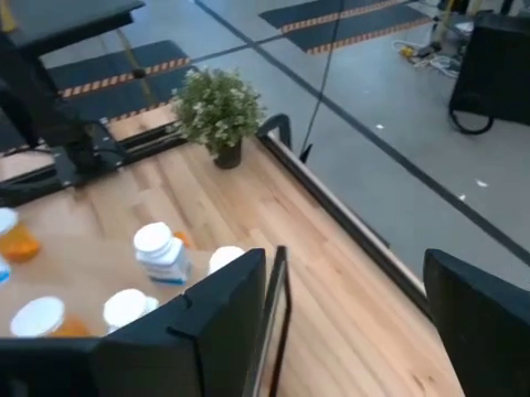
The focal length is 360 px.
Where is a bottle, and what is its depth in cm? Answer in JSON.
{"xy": [159, 247], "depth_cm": 39.9}
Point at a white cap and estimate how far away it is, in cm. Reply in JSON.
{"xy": [39, 318], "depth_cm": 35.5}
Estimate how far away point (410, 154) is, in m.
2.146
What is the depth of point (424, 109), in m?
2.470
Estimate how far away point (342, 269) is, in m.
0.647
